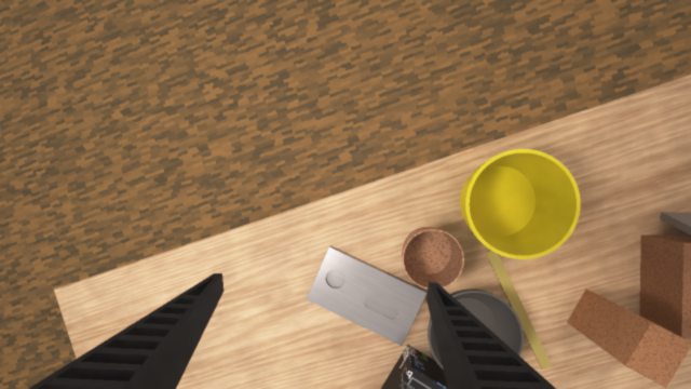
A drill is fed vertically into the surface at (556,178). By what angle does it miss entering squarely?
84 deg.
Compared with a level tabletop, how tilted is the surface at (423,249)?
0 deg.
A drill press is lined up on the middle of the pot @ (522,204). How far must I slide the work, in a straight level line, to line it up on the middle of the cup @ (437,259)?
11.5 centimeters.
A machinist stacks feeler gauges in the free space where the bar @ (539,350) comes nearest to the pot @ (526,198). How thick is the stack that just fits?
1.2 centimeters.
